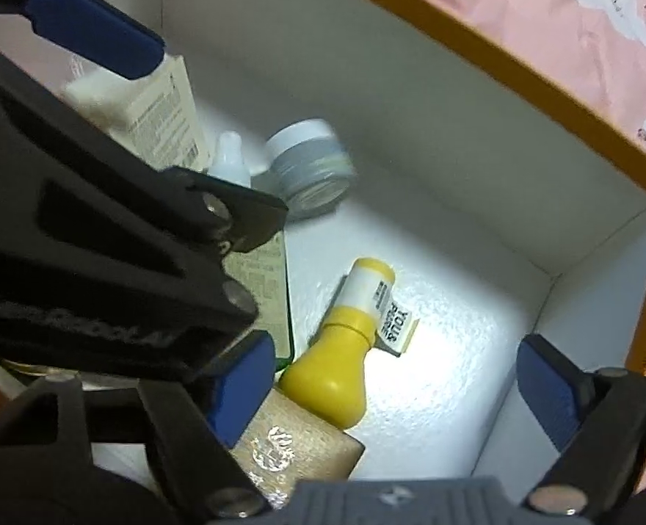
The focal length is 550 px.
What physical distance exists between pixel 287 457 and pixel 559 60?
422 mm

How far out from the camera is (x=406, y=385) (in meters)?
0.26

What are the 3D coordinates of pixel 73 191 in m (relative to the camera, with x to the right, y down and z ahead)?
(-0.034, -0.009, 0.068)

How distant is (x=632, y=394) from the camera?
0.08 meters

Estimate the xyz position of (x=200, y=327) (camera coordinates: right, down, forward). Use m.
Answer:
(-0.018, 0.010, 0.080)

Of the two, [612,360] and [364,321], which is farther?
[364,321]

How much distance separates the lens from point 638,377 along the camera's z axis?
8.9cm

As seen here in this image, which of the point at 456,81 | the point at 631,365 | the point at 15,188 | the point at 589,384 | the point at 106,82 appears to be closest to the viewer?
the point at 15,188

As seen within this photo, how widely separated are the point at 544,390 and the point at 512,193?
0.18 m

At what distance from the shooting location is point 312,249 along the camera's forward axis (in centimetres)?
27.5

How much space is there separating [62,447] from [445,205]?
0.26m

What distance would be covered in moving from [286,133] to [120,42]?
11.5 cm

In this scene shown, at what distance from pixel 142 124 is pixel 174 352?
161 millimetres

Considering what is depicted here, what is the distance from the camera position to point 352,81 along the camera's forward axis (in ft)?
0.89

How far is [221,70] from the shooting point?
1.003ft

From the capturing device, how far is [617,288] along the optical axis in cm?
21.8

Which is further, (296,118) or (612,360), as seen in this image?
(296,118)

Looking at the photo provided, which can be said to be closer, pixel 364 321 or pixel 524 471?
pixel 524 471

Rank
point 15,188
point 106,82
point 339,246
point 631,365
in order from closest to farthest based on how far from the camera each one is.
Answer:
point 15,188, point 631,365, point 106,82, point 339,246

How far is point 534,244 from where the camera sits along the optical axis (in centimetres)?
29.1

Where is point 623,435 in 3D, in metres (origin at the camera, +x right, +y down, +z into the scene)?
(0.043, 0.027, 0.069)

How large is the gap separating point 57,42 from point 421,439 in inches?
8.76

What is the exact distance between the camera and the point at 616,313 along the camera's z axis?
0.21 m
